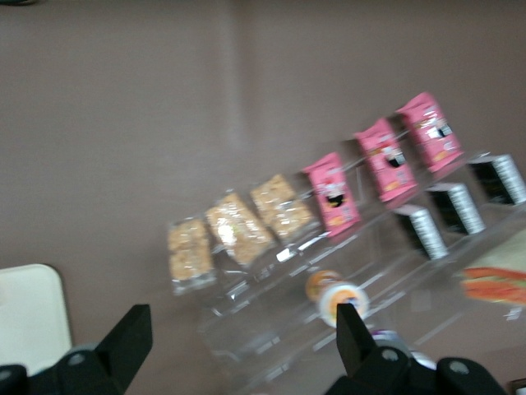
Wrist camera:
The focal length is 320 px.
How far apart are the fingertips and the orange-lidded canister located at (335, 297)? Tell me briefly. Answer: Estimated at 26.1 centimeters.
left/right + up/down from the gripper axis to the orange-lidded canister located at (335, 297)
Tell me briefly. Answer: Shift 9.3 centimeters to the right and 9.8 centimeters down.
